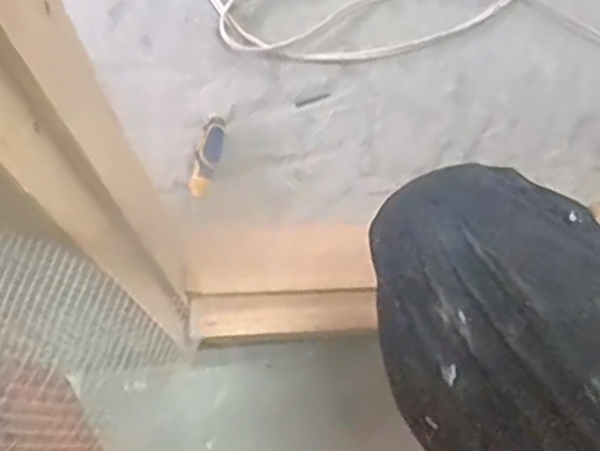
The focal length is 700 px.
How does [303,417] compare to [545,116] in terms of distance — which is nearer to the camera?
[303,417]

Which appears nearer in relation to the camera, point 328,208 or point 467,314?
point 467,314

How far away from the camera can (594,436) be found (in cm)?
41.3

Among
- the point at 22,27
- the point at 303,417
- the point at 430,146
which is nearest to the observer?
the point at 22,27

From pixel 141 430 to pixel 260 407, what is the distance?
0.422 ft

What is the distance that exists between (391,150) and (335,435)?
0.35 meters

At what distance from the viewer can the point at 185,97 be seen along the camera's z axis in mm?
898

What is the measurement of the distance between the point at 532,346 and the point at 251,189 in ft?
1.51

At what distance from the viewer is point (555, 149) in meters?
0.90

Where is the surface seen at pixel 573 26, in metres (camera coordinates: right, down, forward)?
(0.370, -0.270, 0.943)

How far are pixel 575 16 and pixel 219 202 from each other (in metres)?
0.55

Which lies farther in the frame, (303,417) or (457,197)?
(303,417)

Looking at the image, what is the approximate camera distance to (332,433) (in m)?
0.78

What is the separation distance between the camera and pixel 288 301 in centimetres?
74.6

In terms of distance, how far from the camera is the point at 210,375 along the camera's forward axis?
76.1 cm

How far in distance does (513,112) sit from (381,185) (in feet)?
0.67

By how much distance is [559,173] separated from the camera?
0.88 metres

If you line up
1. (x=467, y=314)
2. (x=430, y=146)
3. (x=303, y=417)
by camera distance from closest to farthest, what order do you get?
1. (x=467, y=314)
2. (x=303, y=417)
3. (x=430, y=146)

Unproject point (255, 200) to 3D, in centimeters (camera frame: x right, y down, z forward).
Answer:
(-5.2, -3.0, 82.5)

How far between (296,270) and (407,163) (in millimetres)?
219

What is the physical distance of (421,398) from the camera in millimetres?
497

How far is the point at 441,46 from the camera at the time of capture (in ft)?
3.06

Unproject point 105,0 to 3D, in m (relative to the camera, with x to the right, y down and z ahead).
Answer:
(-0.260, -0.300, 0.925)
